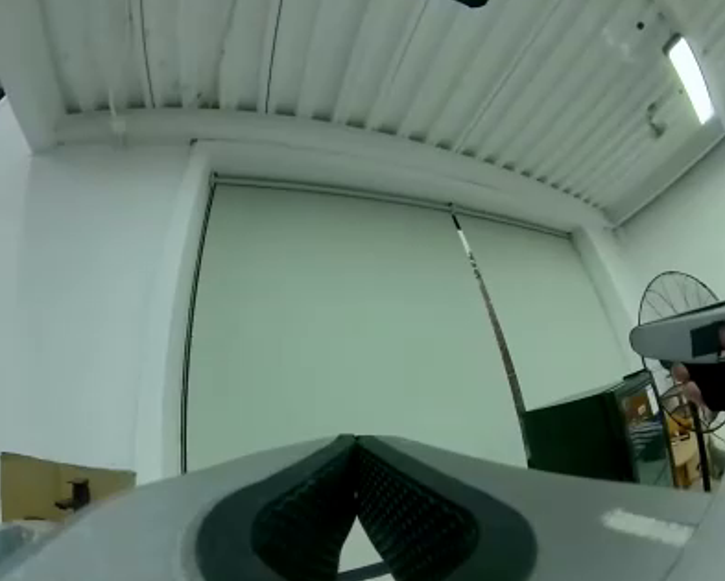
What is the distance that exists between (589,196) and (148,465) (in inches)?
168.25

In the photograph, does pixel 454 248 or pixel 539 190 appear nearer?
pixel 454 248

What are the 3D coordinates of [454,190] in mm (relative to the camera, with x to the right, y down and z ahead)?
(715, -772, 2050)

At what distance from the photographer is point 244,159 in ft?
4.983

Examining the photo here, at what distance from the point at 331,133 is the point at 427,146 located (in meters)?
0.745

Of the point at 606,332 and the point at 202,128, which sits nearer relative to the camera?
the point at 202,128

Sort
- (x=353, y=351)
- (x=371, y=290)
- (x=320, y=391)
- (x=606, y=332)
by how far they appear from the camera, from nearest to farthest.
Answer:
(x=320, y=391), (x=353, y=351), (x=371, y=290), (x=606, y=332)

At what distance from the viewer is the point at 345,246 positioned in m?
1.606

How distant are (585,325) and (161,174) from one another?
331.2 cm

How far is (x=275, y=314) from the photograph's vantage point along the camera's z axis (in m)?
1.276

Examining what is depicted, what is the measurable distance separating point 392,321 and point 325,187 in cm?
99.0

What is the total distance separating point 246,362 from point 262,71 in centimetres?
157.2

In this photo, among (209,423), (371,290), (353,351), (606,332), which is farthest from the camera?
(606,332)

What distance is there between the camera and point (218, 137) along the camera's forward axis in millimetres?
1425

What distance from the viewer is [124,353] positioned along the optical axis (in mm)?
799

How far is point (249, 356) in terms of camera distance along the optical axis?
114.3 cm

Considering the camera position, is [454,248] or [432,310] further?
[454,248]

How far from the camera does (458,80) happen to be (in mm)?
1537

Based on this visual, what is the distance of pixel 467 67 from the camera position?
1448 mm

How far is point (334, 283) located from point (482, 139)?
1.672 m

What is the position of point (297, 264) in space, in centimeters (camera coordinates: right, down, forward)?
(-34.2, -13.9, 144.5)

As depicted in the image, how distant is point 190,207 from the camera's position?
46.11 inches

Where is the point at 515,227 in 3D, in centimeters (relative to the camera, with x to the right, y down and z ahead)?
(141.6, -58.6, 238.6)
